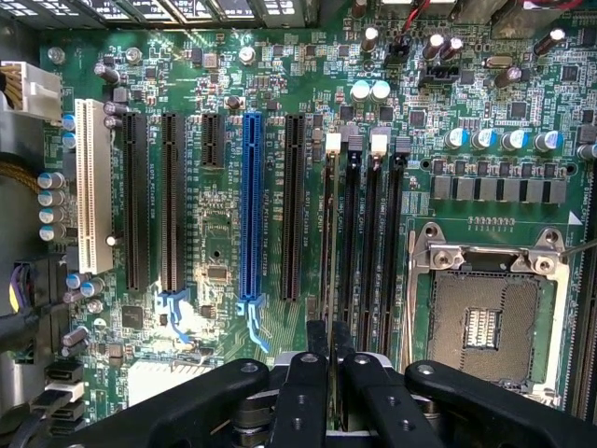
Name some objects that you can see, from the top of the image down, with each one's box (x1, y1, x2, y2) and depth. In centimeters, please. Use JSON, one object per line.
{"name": "cylindrical capacitor", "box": [361, 26, 379, 53], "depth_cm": 16.1}
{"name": "cylindrical capacitor", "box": [533, 28, 565, 56], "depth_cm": 15.3}
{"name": "cylindrical capacitor", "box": [422, 34, 445, 60], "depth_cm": 15.8}
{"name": "cylindrical capacitor", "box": [439, 37, 464, 61], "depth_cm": 15.9}
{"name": "cylindrical capacitor", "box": [94, 63, 120, 84], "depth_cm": 17.6}
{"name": "cylindrical capacitor", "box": [351, 80, 369, 102], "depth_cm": 16.9}
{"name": "cylindrical capacitor", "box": [370, 80, 391, 103], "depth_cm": 16.7}
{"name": "white expansion slot", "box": [75, 99, 113, 274], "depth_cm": 17.4}
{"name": "black expansion slot", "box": [122, 112, 150, 291], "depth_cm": 17.7}
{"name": "black expansion slot", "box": [161, 113, 186, 293], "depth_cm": 17.5}
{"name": "black expansion slot", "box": [281, 114, 305, 301], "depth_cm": 17.2}
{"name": "cylindrical capacitor", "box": [444, 128, 468, 149], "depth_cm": 16.6}
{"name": "cylindrical capacitor", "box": [535, 131, 562, 152], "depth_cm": 16.2}
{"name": "black expansion slot", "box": [379, 156, 407, 357], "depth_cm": 16.2}
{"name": "cylindrical capacitor", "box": [37, 173, 65, 189], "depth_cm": 18.4}
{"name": "cylindrical capacitor", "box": [37, 190, 65, 207], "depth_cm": 18.6}
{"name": "cylindrical capacitor", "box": [38, 207, 66, 224], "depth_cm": 18.8}
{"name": "cylindrical capacitor", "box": [39, 223, 66, 242], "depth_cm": 19.0}
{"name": "cylindrical capacitor", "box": [80, 277, 104, 298], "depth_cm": 18.9}
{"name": "cylindrical capacitor", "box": [62, 326, 89, 347], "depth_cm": 19.6}

